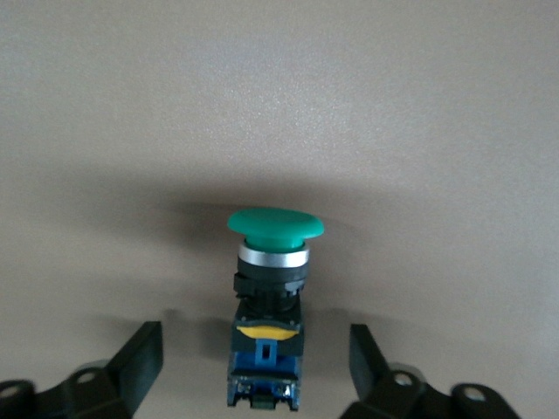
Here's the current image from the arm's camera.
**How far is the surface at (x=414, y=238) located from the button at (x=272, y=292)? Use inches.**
roughly 2.9 inches

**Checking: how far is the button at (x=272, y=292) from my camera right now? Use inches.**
roughly 5.2 inches

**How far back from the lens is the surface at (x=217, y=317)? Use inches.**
roughly 6.4 inches

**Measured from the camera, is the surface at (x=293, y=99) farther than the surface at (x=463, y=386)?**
yes

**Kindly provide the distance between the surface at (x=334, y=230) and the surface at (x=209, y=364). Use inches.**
roughly 3.6 inches

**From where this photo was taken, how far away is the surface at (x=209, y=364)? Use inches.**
roughly 6.6 inches

